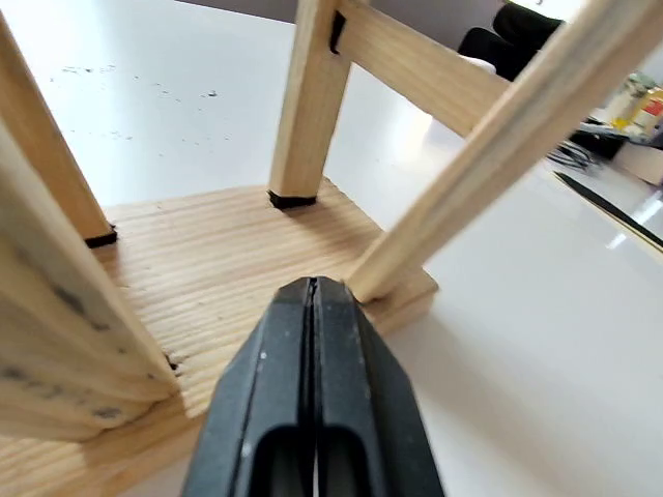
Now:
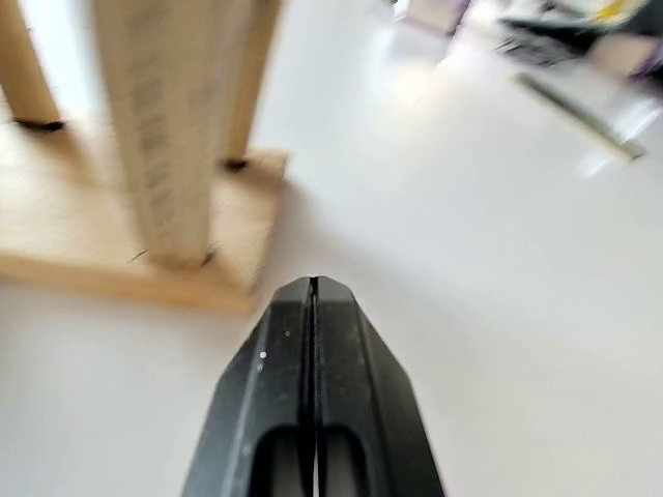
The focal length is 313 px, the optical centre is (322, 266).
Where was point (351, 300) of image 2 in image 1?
on the gripper
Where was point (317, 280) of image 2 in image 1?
on the gripper
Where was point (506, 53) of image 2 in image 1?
hidden
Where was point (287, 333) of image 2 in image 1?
on the gripper
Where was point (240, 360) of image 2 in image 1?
on the gripper
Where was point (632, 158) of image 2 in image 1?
out of view
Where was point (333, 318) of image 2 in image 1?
on the gripper
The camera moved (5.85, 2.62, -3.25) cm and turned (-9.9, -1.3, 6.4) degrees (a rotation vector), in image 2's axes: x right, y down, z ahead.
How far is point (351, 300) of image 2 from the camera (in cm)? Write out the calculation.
Match in image 1: it moves with the camera, so can't triangulate
Estimated depth ≈ 7.7 cm
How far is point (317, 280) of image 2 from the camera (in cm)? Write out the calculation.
Match in image 1: it moves with the camera, so can't triangulate
Estimated depth ≈ 8.9 cm
